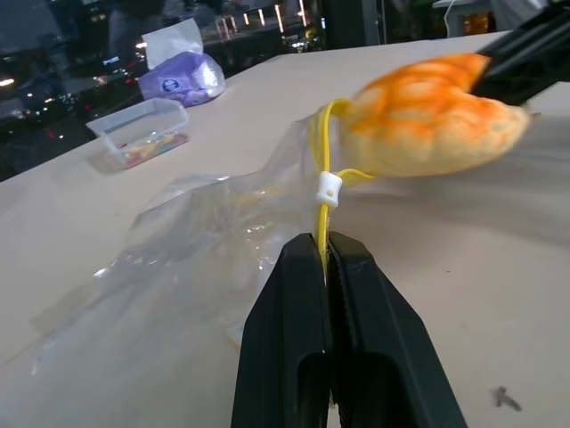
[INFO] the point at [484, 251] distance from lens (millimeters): 171
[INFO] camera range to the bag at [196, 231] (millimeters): 231
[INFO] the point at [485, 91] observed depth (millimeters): 152
